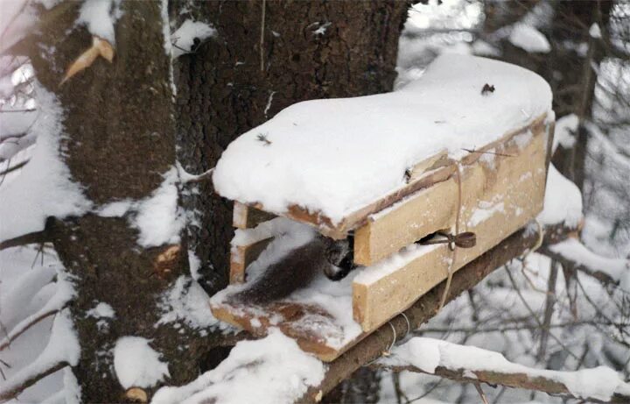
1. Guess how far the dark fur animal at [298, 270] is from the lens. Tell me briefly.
Approximately 1.36 m.
